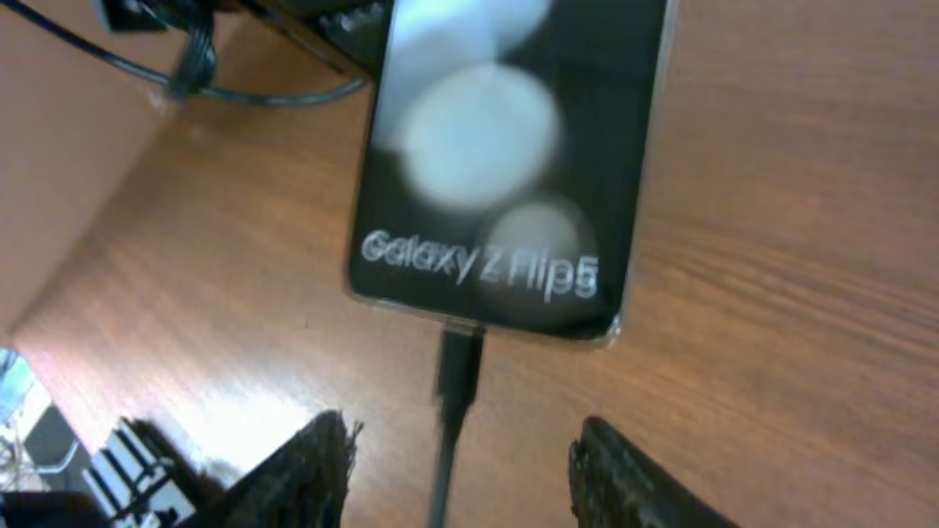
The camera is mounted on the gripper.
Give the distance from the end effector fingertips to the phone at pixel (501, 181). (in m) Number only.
0.054

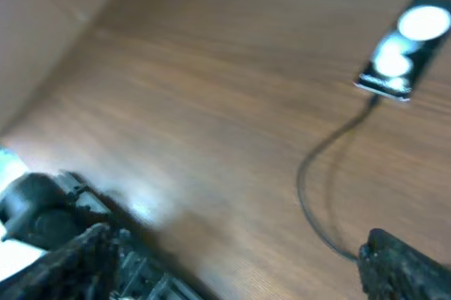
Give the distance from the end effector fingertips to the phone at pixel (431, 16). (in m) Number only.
0.449

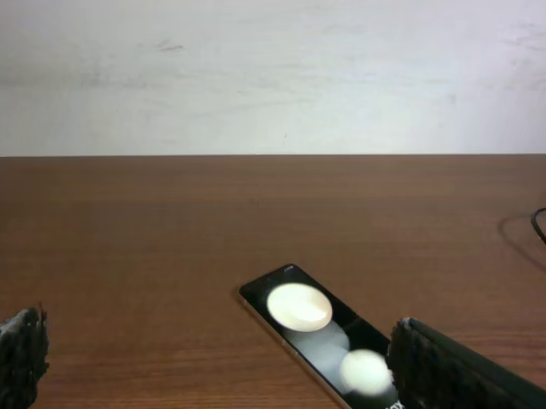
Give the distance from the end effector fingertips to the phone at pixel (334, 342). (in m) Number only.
0.236

